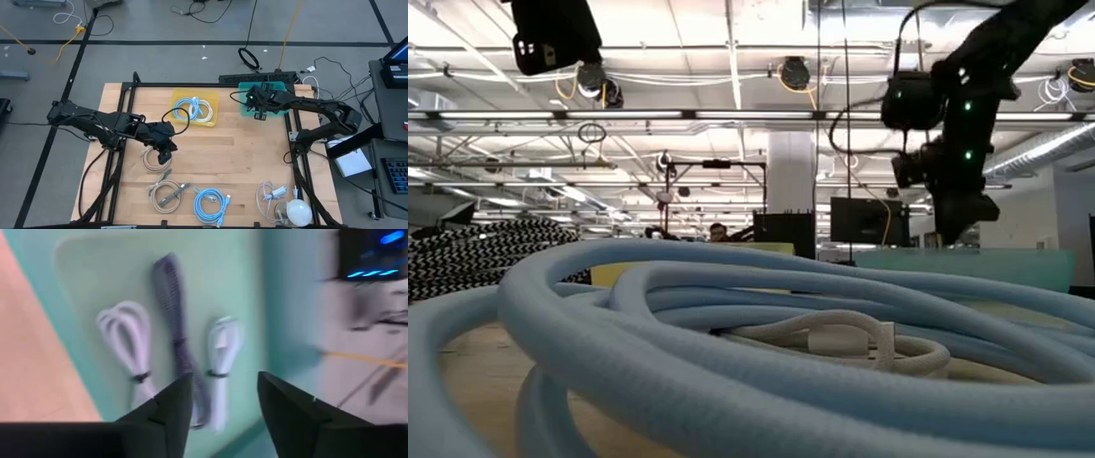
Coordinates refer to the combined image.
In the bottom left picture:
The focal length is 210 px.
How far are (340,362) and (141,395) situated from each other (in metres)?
2.384

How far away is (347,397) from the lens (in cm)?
232.4

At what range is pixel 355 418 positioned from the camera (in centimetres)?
6.0

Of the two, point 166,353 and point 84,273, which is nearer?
point 84,273

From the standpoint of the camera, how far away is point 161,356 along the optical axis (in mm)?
183

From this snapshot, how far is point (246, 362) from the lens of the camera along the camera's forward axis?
249 mm

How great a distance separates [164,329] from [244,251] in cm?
11.7

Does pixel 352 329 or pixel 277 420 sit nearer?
pixel 277 420

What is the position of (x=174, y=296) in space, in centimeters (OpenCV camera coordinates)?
(-2.5, -4.1, 17.5)

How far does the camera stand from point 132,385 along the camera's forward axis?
173 mm

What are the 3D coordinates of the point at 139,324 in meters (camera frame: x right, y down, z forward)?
(-0.051, -0.016, 0.161)

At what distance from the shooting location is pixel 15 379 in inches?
5.17

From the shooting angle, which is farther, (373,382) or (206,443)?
(373,382)

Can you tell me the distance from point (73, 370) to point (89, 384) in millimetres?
16

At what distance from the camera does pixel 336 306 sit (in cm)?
174.3

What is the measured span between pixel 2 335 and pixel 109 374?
67 mm

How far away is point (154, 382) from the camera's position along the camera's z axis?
0.183 metres
